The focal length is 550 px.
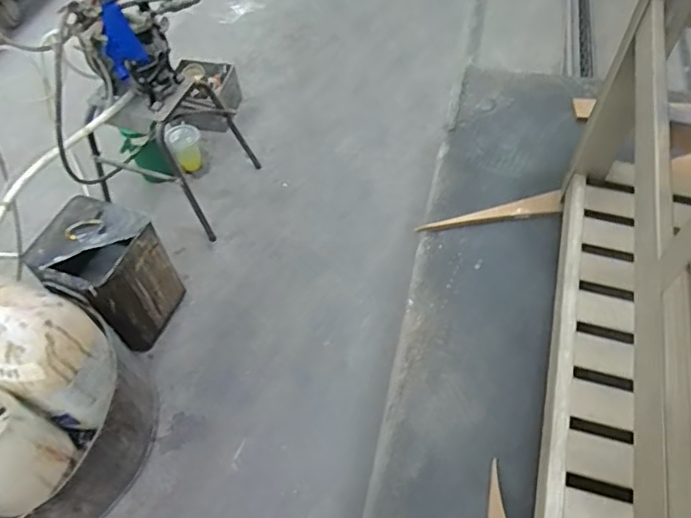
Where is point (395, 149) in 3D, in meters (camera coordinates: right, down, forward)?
(0.183, -0.403, 2.001)

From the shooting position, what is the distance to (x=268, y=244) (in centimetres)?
178.1

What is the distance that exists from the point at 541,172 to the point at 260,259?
885 millimetres

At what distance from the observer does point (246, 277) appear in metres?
1.737

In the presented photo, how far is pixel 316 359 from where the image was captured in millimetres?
1545

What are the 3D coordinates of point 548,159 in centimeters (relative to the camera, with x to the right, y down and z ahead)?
(53.8, -26.4, 142.3)

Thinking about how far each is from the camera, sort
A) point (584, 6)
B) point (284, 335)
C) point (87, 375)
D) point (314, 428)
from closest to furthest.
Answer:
1. point (87, 375)
2. point (314, 428)
3. point (284, 335)
4. point (584, 6)

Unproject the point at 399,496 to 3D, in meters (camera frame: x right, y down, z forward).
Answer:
(0.100, 0.434, 0.996)

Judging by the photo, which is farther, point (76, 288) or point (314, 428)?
point (314, 428)

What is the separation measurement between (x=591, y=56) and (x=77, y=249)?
6.644ft

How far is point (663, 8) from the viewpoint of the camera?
2.818 feet

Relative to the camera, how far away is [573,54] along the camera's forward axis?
2.232 meters

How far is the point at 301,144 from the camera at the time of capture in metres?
2.006

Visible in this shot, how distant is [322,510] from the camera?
4.448 feet

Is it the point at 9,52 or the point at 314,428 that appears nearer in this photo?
the point at 314,428

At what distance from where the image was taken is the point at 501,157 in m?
1.443

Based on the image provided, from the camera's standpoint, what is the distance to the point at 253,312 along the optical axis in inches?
66.20

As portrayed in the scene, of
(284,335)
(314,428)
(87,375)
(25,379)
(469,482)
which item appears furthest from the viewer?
(284,335)

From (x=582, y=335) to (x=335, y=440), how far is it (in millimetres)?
721

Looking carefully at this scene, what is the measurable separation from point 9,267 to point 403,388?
1170mm

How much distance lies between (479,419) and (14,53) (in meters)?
1.678

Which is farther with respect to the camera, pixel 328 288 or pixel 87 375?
pixel 328 288

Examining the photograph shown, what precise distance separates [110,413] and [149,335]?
0.377 m
